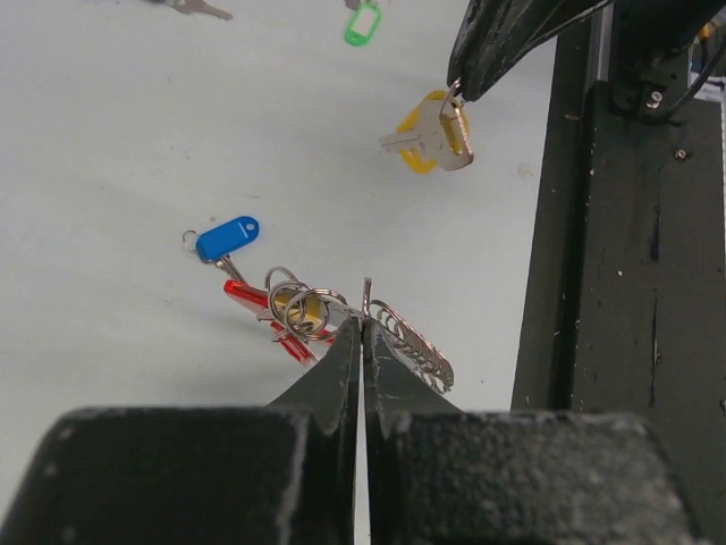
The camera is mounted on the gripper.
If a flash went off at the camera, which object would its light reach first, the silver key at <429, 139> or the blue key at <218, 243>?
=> The silver key.
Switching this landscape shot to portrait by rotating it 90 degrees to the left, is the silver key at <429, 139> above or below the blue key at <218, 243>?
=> Above.
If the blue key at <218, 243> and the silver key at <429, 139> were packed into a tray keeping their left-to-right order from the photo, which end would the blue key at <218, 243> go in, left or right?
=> Left.
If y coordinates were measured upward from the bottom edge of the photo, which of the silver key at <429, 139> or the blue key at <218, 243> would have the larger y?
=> The silver key.
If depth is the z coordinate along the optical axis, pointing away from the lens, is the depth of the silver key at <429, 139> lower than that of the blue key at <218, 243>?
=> Yes.
